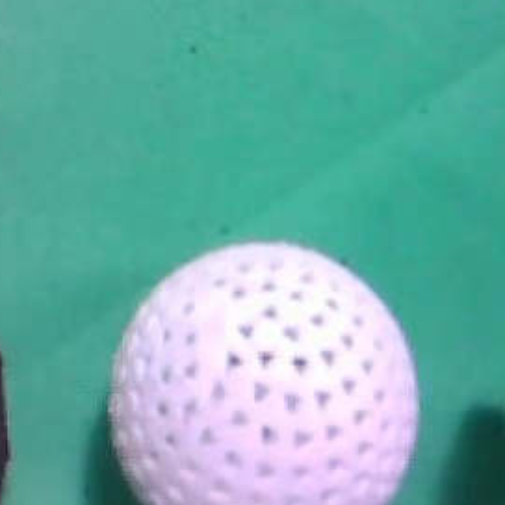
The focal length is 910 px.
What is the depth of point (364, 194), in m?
0.147
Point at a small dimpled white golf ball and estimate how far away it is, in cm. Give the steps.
Position in the image: (264, 396)
Opposite edges: (110, 405), (416, 405)
Apparent size = 416 - 110 = 306 px
Physical size ≈ 3.9 cm
Distance = focal length × physical size / apparent size = 910 × 3.9 / 306 = 11.6 cm
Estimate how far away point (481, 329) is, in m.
0.148
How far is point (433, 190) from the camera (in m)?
0.147
